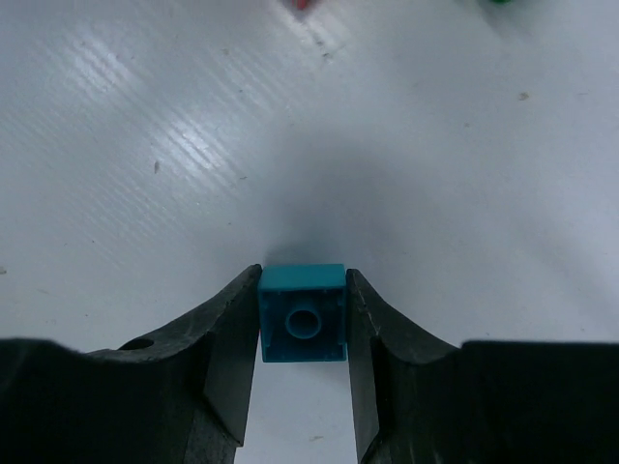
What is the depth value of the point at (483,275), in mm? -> The camera is 158 millimetres from the point at (483,275).
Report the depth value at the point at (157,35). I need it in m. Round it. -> About 0.13 metres.
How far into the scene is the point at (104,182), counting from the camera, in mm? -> It's roughly 144 millimetres from the lens.
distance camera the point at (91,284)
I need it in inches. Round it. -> Maybe 6 inches.
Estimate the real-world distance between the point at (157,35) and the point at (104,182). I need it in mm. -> 57 millimetres or so.
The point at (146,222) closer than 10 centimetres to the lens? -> no
